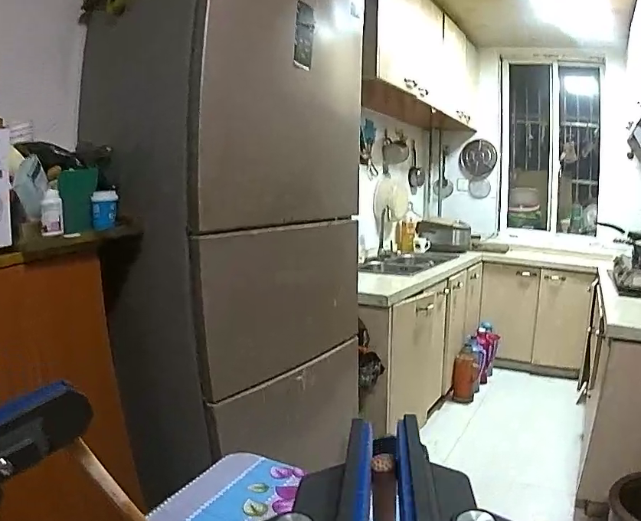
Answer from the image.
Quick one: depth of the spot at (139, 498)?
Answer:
104.0 cm
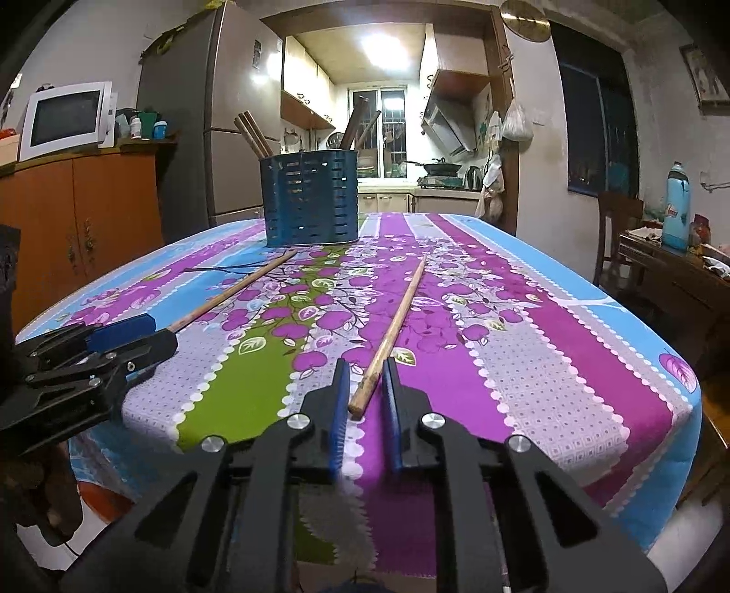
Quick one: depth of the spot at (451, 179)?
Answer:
208.2 cm
